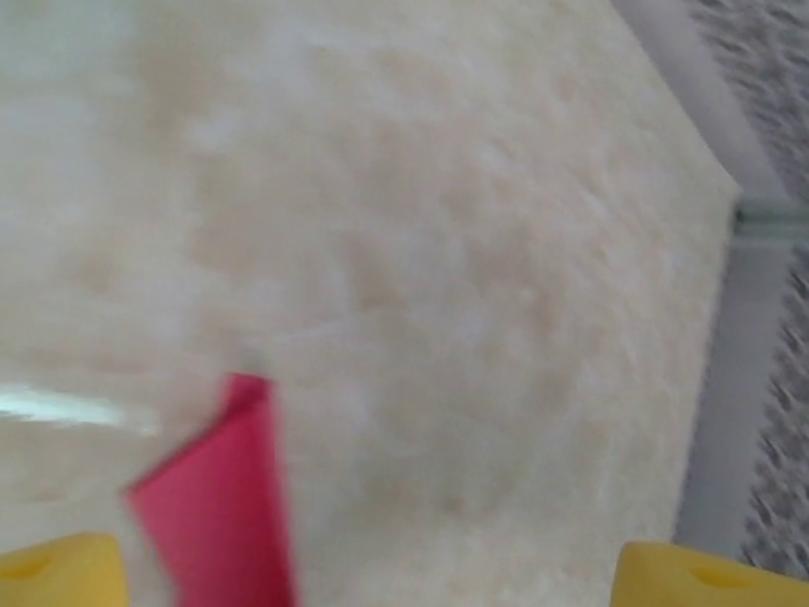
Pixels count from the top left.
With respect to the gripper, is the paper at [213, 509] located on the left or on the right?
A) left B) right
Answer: A
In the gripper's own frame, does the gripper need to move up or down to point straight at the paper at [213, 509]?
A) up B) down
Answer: B
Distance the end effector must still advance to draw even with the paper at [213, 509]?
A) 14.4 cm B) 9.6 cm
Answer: A
